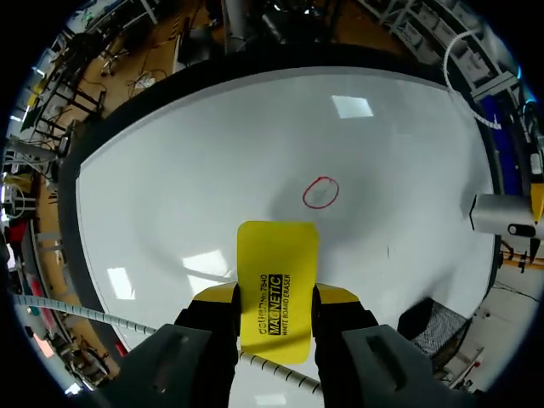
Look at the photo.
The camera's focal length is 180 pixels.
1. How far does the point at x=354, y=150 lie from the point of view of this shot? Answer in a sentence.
I'd estimate 17.6 cm.
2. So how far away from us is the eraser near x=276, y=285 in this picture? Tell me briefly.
Roughly 9.2 cm.
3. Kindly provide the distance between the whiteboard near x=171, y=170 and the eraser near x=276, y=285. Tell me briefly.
Estimated: 16.3 cm.
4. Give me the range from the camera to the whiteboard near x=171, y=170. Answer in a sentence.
It's about 17.1 cm away.
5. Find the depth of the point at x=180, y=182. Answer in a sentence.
I'd say 17.1 cm.
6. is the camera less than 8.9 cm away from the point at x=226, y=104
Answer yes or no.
No
